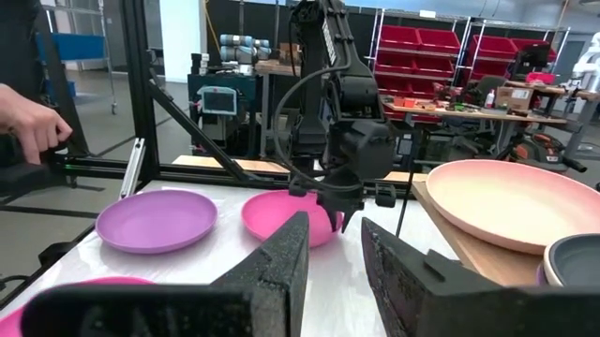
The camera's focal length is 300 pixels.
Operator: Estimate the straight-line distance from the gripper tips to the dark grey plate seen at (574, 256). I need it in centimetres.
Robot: 24.6 centimetres
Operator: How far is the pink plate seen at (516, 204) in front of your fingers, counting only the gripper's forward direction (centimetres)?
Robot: 26.0 centimetres
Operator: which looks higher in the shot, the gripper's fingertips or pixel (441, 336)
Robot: the gripper's fingertips
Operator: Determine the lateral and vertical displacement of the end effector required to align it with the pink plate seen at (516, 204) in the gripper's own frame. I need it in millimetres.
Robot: right 273 millimetres; down 125 millimetres
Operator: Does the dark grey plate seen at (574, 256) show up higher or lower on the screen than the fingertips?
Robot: lower
